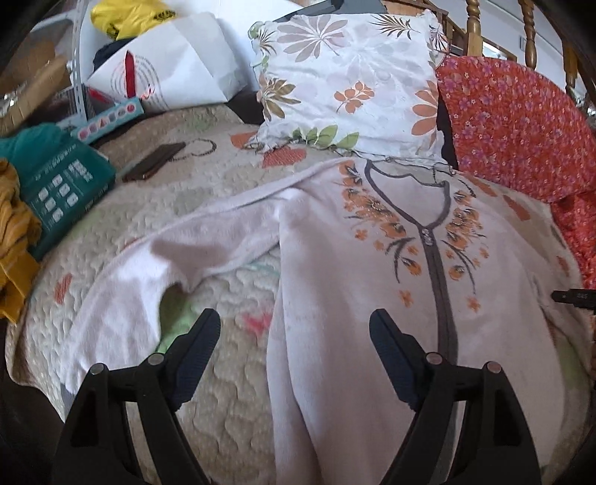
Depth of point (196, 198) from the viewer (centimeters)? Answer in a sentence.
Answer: The depth is 31.2 cm.
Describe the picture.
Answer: A pale long-sleeved garment with orange floral decoration lies spread on a quilted bed cover, with a leaf-print pillow, red fabric and assorted items around it and two black grippers in the foreground.
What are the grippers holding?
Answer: nothing visible
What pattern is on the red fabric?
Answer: small floral print
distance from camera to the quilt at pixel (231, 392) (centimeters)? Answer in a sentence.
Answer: I'd estimate 14.0 cm.
